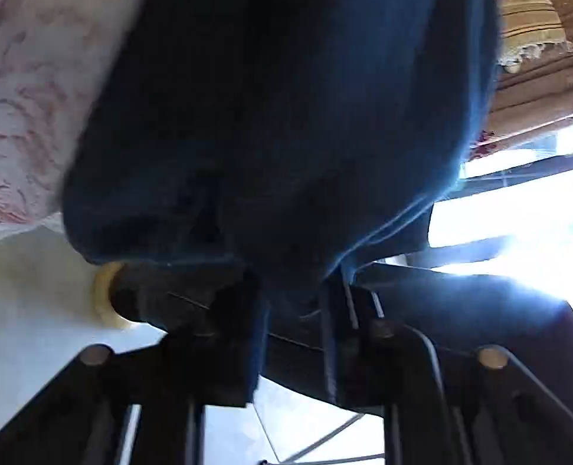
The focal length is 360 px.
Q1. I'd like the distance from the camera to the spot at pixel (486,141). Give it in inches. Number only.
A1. 36.4

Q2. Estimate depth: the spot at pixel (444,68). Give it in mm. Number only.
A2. 65

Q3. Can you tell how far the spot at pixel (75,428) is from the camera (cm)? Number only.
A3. 5.4

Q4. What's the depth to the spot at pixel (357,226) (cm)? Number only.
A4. 8.5

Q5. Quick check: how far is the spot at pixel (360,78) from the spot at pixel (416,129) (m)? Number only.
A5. 0.019

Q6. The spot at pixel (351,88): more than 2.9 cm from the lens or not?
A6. yes

